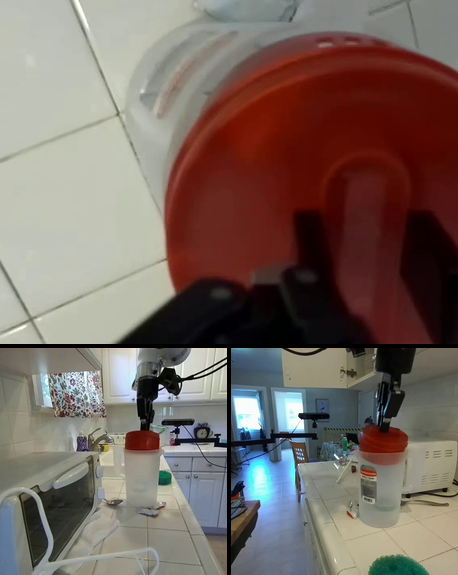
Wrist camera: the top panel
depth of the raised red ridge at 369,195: 16.1 centimeters
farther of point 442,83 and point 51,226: point 51,226
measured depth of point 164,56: 37.8 centimeters
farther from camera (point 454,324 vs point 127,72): point 127,72
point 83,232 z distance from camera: 41.3 centimeters
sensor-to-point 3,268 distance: 40.7 centimeters
